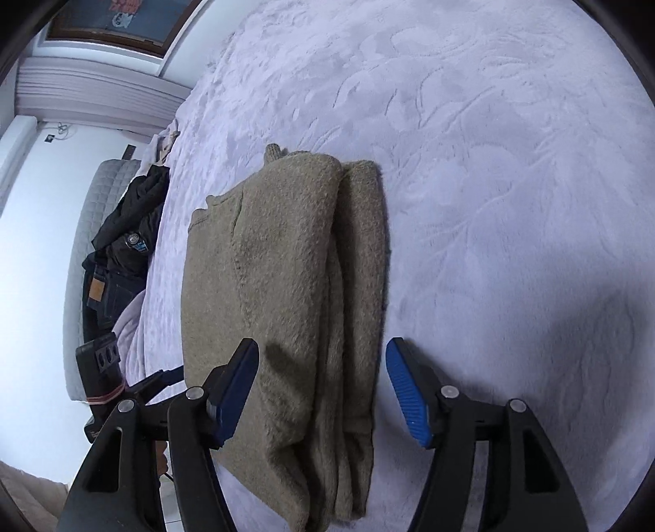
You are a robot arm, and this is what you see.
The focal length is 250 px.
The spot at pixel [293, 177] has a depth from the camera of 14.7 cm.
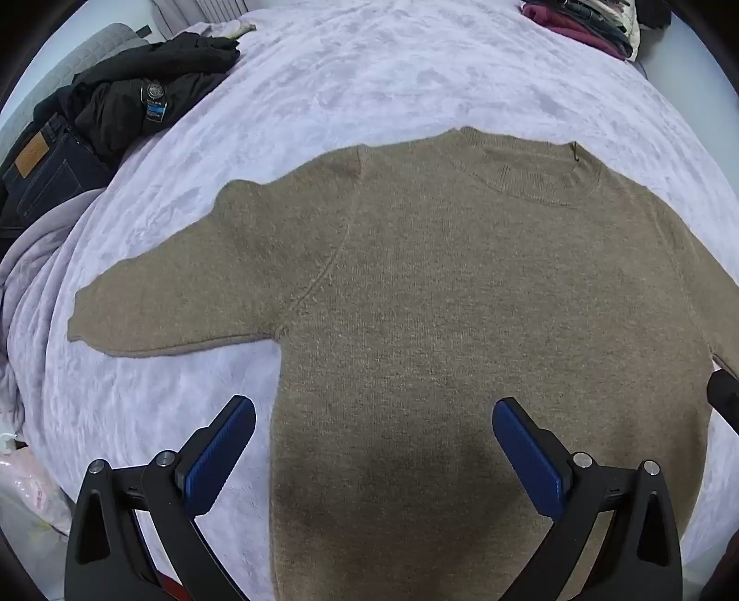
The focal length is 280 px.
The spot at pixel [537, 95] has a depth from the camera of 23.7 cm.
